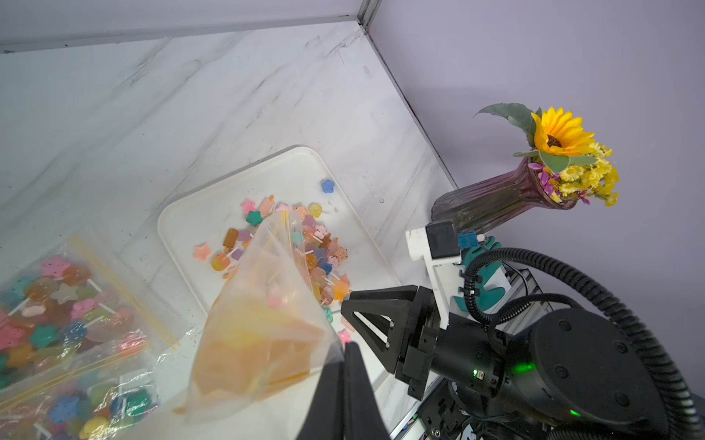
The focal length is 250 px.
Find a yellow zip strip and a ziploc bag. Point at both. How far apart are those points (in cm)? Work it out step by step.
Yellow zip strip: pixel (82, 252), depth ≈ 29.8 cm
Ziploc bag: pixel (77, 300), depth ≈ 27.7 cm
Offset across the image ≈ 5.0 cm
Depth offset = 29.8 - 27.7 = 2.1 cm
Total distance = sqrt(offset across the image^2 + depth offset^2) = sqrt(5.0^2 + 2.1^2) = 5.4 cm
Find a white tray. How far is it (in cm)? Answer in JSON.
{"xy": [196, 219], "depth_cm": 35.3}
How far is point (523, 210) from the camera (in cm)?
39.4
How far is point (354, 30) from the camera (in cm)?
60.2
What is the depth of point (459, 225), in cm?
47.9
